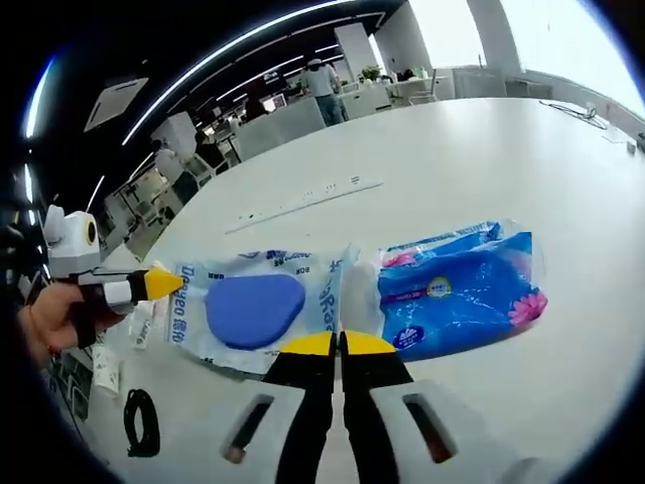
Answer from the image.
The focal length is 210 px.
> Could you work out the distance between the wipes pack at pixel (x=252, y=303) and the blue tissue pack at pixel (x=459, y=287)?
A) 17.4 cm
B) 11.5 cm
A
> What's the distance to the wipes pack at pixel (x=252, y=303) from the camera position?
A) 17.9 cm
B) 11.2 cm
A
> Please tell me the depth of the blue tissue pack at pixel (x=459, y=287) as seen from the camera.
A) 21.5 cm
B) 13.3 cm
B
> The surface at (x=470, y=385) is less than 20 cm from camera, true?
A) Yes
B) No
A
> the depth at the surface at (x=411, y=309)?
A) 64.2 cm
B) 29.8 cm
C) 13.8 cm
C
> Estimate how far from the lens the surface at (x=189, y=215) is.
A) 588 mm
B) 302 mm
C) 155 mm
A
